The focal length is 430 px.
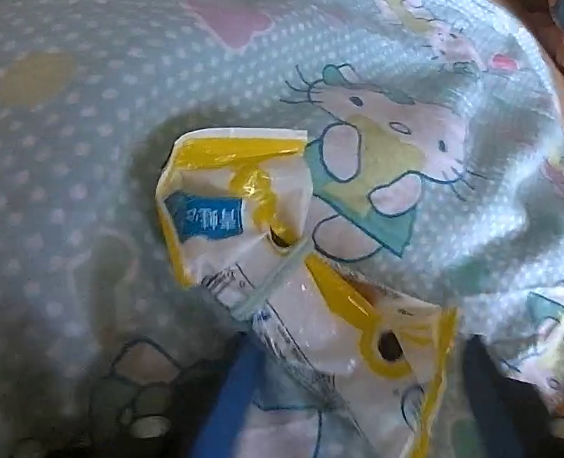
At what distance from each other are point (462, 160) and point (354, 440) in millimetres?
149

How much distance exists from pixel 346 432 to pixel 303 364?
2.7cm

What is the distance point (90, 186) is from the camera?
0.096m

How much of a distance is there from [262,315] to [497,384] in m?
0.061

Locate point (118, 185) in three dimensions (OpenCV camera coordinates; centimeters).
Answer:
(-4.1, -1.1, 10.2)

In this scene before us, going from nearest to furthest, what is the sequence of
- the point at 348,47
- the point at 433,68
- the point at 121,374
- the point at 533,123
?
the point at 121,374, the point at 348,47, the point at 433,68, the point at 533,123

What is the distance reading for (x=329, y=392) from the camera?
0.110m

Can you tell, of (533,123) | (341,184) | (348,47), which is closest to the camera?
(341,184)

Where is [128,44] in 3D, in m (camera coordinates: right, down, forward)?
(-0.046, -0.052, 0.111)

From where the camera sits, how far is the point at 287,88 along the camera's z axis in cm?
15.9

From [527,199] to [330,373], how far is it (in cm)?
19.2

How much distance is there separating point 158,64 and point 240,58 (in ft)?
0.109

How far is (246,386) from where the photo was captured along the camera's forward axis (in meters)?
0.098

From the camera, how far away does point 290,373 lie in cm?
11.7

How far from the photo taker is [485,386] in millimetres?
89

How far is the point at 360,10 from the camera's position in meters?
0.243

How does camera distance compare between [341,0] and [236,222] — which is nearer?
[236,222]

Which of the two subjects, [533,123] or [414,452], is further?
[533,123]

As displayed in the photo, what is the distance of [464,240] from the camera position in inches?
7.19

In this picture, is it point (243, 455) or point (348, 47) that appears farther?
point (348, 47)

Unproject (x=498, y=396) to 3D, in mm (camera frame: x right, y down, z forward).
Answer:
(47, 38, 81)

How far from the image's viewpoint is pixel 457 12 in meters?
0.341

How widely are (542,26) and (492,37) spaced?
2.045ft
